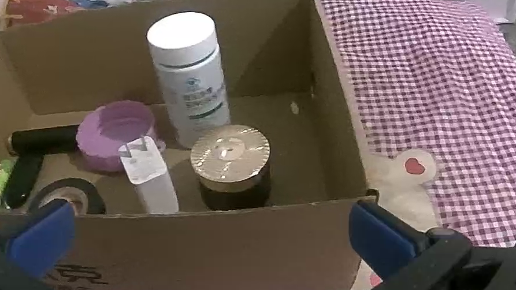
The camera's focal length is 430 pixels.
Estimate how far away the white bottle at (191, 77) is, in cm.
33.4
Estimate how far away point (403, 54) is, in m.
0.45
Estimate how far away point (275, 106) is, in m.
0.40
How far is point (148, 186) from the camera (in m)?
0.31
